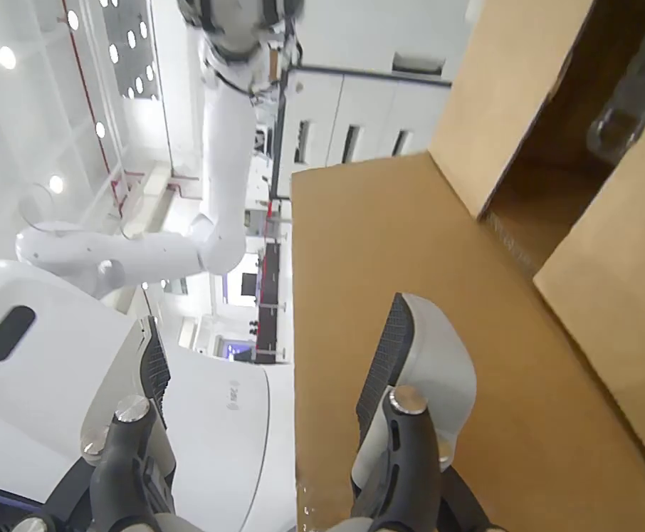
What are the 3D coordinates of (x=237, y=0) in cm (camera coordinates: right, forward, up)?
(-9.1, 38.6, 28.8)

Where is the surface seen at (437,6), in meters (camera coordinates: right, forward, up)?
(0.251, 0.831, 0.563)

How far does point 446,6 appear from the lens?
0.83 m

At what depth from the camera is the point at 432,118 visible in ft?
3.26

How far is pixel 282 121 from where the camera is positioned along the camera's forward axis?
959mm

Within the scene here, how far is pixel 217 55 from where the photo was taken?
17.64 inches

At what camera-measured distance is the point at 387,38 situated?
861 millimetres

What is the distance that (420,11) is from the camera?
83.3 cm

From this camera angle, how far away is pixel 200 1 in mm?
374

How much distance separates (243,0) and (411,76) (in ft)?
2.08

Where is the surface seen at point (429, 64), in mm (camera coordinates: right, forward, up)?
(254, 909, 473)

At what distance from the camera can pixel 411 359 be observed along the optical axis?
0.308 ft

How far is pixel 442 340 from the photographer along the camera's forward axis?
0.10 meters

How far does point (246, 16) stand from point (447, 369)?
443mm
